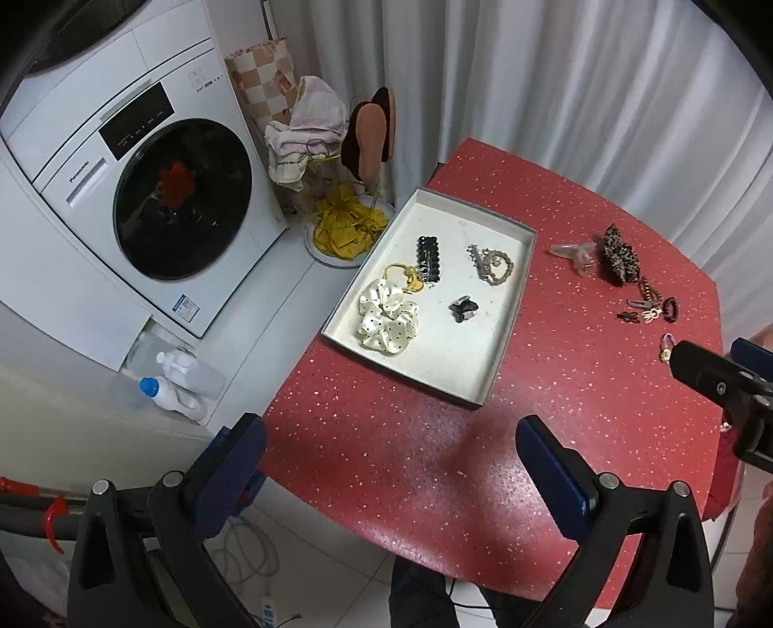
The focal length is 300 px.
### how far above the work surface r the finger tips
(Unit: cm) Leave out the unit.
22.2

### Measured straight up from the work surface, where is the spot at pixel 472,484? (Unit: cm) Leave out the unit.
0.0

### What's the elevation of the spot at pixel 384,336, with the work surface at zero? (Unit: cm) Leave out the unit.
3.5

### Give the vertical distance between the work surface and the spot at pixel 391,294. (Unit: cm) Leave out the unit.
3.6

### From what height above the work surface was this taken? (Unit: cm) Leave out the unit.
35.5

